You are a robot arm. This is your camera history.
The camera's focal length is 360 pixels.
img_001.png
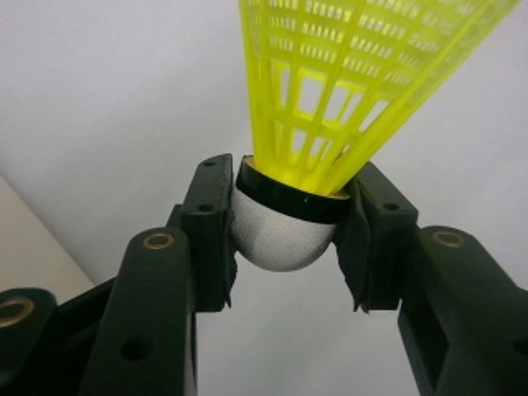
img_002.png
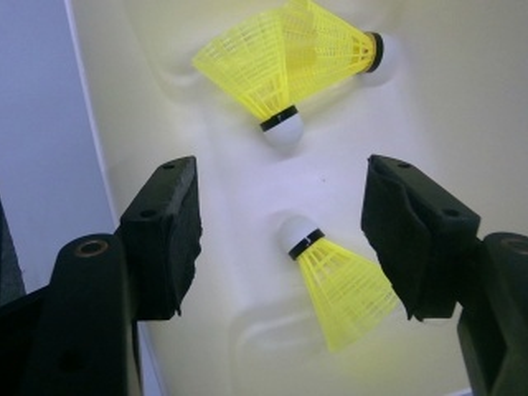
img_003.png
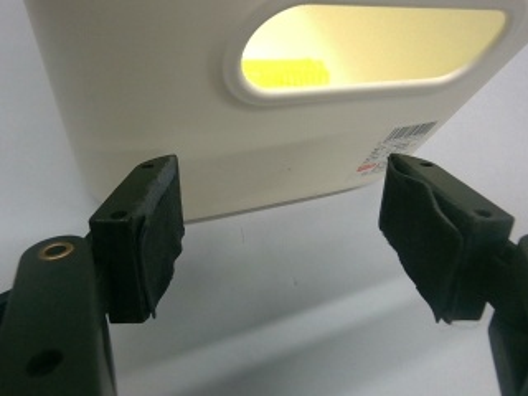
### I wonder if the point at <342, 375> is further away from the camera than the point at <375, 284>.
No

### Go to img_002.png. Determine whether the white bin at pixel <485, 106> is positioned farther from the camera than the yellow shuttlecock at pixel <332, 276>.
Yes

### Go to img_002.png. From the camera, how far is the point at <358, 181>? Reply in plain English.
Close to 10.1 inches.

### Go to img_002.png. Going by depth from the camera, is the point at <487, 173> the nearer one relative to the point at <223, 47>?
No

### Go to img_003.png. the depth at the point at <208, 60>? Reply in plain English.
Close to 3.1 inches.

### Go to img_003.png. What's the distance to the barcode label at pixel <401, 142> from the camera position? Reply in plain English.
6.1 inches, roughly.

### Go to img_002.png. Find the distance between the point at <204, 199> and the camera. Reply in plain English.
It's 9.9 inches away.

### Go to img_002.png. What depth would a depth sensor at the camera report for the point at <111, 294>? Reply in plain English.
I'd say 2.4 inches.

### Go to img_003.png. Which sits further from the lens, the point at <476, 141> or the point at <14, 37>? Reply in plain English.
The point at <476, 141> is the more distant one.

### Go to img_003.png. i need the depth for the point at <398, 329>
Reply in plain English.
It's roughly 6.5 inches from the lens.

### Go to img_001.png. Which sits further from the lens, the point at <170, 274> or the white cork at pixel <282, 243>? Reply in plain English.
It's the white cork at pixel <282, 243>.

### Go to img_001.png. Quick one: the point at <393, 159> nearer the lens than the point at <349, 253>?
No

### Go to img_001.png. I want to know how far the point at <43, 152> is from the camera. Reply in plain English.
Depth: 8.1 inches.

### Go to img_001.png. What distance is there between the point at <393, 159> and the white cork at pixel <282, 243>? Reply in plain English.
Estimated: 5.6 inches.

